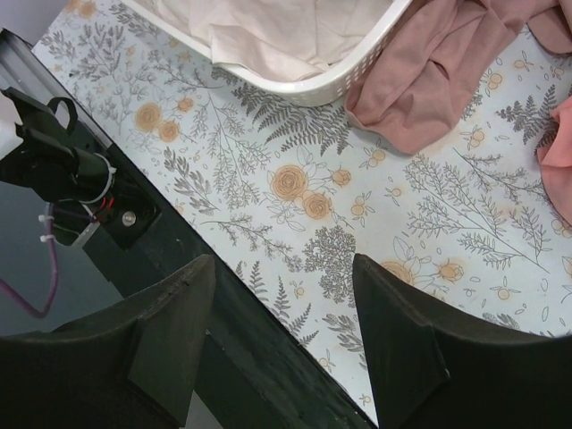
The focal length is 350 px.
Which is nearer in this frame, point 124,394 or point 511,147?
point 124,394

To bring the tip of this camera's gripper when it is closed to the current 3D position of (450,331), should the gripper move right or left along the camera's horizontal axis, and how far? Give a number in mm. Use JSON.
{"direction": "right", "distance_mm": 35}

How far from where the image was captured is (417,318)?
0.265 ft

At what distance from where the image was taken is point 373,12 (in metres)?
0.35

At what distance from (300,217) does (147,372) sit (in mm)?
302

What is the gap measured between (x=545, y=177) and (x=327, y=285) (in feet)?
0.73

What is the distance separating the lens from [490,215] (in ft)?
1.06

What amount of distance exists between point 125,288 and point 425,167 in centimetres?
37.0

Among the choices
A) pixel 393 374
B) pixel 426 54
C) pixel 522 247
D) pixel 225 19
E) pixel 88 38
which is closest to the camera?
pixel 393 374

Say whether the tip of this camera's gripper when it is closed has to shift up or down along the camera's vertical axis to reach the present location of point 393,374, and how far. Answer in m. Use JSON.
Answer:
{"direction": "down", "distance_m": 0.023}

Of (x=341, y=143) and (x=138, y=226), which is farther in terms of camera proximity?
(x=138, y=226)

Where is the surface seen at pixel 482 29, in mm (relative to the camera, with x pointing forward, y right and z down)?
(345, 195, -188)

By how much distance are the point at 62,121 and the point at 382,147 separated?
0.43 metres

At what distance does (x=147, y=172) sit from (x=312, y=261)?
23.8 cm

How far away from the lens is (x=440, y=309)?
8.7 centimetres

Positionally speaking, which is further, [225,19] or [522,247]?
[225,19]

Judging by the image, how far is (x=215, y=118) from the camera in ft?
1.39

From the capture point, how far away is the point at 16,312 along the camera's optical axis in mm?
458

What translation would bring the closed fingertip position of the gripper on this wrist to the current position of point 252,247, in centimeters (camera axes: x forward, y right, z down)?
(23.7, -3.6, 1.2)

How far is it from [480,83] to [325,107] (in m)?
0.15

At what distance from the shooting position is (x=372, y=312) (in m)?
0.12

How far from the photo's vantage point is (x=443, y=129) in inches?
13.52

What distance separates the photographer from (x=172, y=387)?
0.313 ft

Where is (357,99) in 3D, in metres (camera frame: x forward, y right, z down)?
(0.364, 0.075, -0.124)

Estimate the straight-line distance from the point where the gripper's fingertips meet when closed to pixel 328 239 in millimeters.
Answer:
219

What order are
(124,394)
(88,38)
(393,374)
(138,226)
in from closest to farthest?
(124,394), (393,374), (138,226), (88,38)

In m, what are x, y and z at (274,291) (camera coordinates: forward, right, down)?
(0.372, -0.012, 0.078)
